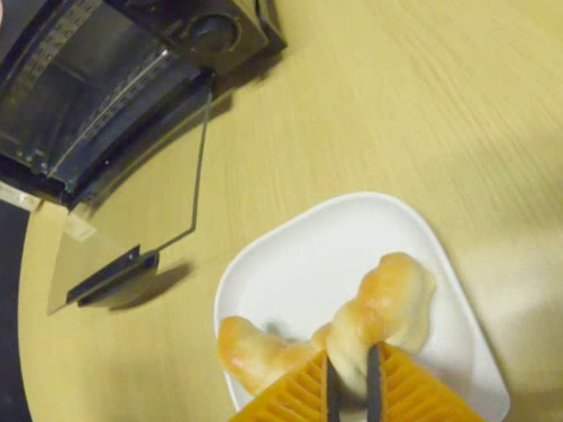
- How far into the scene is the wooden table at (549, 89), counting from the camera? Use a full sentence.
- The wooden table at (549, 89) is at a depth of 0.144 meters.
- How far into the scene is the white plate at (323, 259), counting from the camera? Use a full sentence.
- The white plate at (323, 259) is at a depth of 0.193 meters.
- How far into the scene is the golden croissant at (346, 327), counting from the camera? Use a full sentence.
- The golden croissant at (346, 327) is at a depth of 0.132 meters.
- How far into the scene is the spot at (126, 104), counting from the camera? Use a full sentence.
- The spot at (126, 104) is at a depth of 0.331 meters.
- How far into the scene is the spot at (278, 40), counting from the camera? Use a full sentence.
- The spot at (278, 40) is at a depth of 0.301 meters.
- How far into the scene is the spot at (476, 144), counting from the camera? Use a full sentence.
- The spot at (476, 144) is at a depth of 0.164 meters.
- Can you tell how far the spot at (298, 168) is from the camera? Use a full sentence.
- Relative to the camera, the spot at (298, 168) sits at a depth of 0.236 meters.
